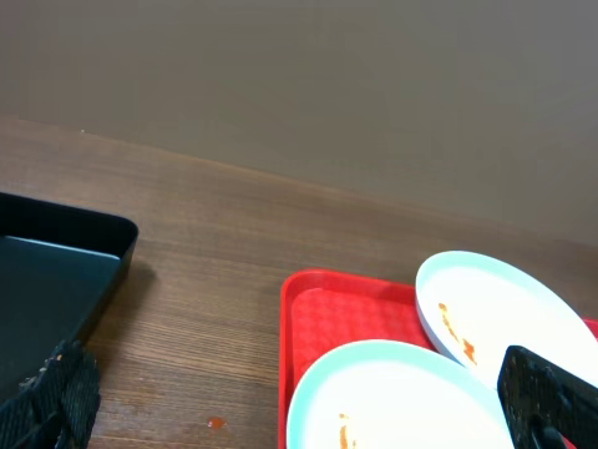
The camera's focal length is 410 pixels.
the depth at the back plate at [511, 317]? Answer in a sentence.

It's roughly 422 mm from the lens.

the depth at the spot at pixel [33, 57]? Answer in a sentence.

It's roughly 524 mm from the lens.

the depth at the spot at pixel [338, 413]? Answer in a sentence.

It's roughly 283 mm from the lens.

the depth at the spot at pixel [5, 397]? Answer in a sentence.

It's roughly 69 mm from the lens.

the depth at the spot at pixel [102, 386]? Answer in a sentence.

It's roughly 261 mm from the lens.

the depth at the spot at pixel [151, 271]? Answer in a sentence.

It's roughly 365 mm from the lens.

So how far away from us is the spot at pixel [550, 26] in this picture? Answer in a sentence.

The depth is 512 mm.

